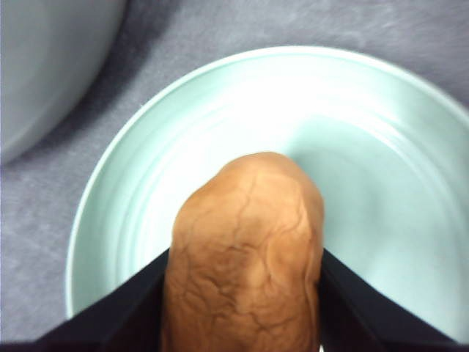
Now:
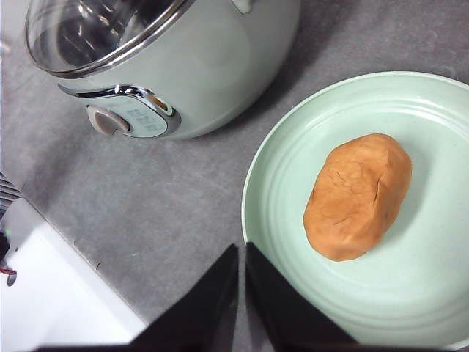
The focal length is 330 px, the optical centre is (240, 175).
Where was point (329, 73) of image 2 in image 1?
[188, 50]
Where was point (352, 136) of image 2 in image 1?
[233, 152]
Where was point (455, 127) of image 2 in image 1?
[374, 130]
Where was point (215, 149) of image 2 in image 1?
[30, 185]
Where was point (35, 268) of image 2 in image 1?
out of view
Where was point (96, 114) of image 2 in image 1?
out of view
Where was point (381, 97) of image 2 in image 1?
[265, 87]
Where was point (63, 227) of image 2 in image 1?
out of view
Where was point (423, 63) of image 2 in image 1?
[318, 28]
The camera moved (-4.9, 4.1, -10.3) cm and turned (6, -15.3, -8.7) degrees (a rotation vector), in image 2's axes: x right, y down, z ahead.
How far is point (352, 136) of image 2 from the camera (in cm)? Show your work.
Same point in image 1: (233, 152)
Lens distortion: small
Without the rotation = (233, 152) rotated by (-6, 15.3, 8.7) degrees = (324, 193)
Shift in y = 193 − 136 = 57 px
Pixels from centre = 193 − 175 = 18 px
Depth = (focal length × move down − pixels from centre × move ahead) / shift = (330 × 4.1 − 18 × (-10.3)) / 57 = (1353 − (-185.4)) / 57 = 1538.4 / 57 = 27.0 cm
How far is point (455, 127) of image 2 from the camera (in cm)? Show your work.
Same point in image 1: (374, 130)
Lens distortion: small
Without the rotation = (374, 130) rotated by (-6, 15.3, 8.7) degrees = (494, 192)
Shift in y = 192 − 127 = 65 px
Pixels from centre = 192 − 175 = 17 px
Depth = (focal length × move down − pixels from centre × move ahead) / shift = (330 × 4.1 − 17 × (-10.3)) / 65 = (1353 − (-175.1)) / 65 = 1528.1 / 65 = 23.5 cm
